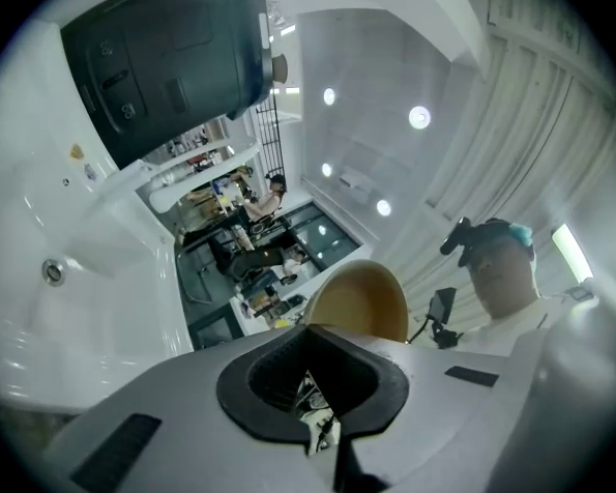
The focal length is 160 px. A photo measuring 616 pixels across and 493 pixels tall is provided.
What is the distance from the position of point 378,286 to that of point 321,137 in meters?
5.78

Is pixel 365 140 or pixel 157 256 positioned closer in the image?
pixel 157 256

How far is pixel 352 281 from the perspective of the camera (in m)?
0.14

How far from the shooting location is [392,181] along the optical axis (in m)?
3.50

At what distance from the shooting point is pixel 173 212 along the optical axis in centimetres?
166.7

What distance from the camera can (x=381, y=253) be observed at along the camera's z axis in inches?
91.70

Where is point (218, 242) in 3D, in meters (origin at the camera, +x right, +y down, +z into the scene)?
(-0.864, -0.036, 1.402)

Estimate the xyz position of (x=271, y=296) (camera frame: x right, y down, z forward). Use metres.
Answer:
(-0.925, 1.292, 3.864)

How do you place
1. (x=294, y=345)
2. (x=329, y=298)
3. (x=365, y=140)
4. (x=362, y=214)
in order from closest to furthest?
(x=294, y=345), (x=329, y=298), (x=365, y=140), (x=362, y=214)

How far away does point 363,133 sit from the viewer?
344.0 centimetres

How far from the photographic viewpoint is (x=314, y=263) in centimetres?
495.5

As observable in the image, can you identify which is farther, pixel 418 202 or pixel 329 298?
pixel 418 202

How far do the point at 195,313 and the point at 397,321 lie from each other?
1563 millimetres

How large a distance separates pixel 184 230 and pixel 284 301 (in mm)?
2564

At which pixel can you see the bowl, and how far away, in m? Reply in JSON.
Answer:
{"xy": [367, 299], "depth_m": 0.150}

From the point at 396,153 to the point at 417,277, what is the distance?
9.178 ft

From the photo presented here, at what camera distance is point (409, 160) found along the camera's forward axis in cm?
287.1

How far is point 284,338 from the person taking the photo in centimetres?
8.5
